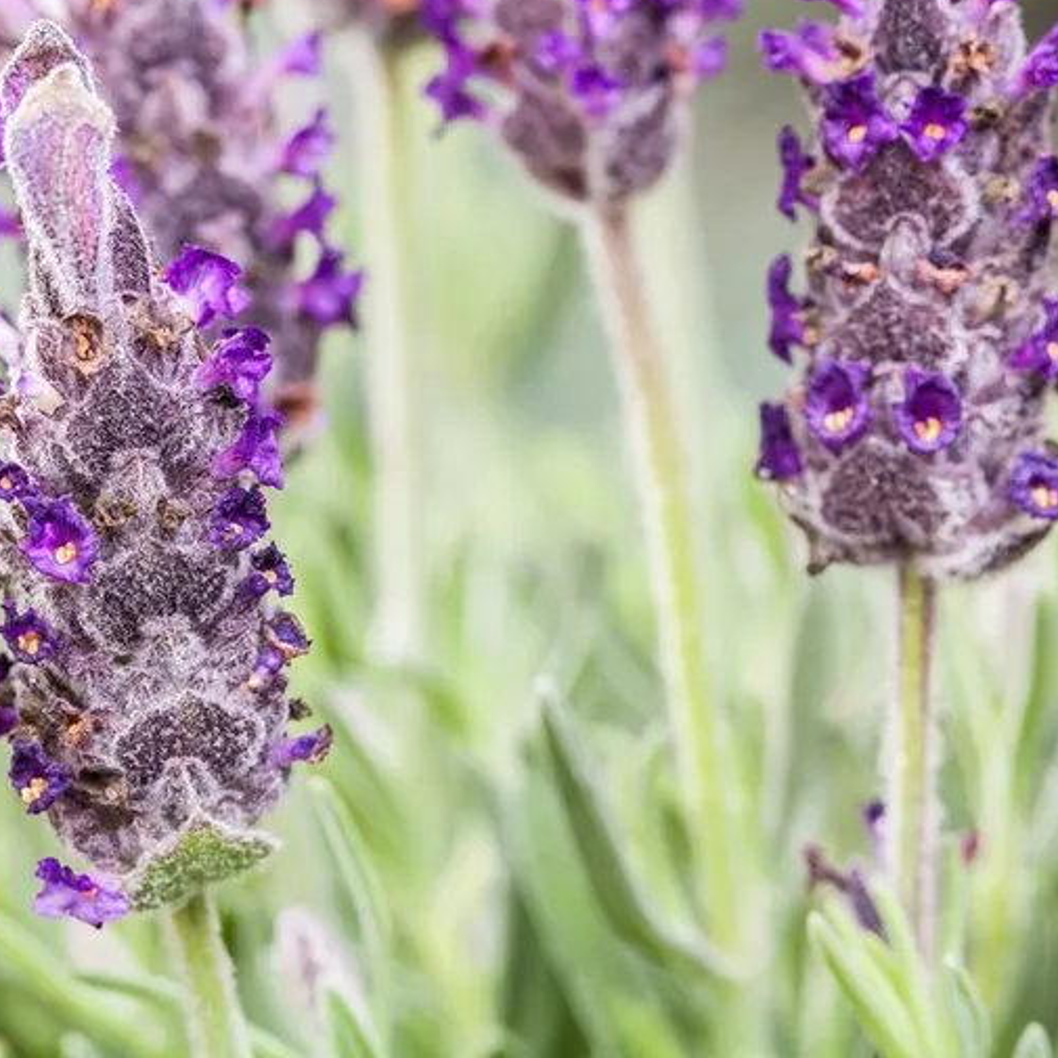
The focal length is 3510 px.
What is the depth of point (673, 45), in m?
0.187
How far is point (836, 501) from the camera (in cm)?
17.2
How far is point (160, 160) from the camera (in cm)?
18.5
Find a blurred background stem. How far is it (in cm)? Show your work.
Location: (669, 560)
Edges: (612, 208), (732, 950)
Size in the image = √((732 - 612)² + (950 - 208)²) = 752 px
True size ≈ 4.2 cm
Depth = focal length × true size / size in the image = 3510 × 4.2 / 752 = 19.6 cm
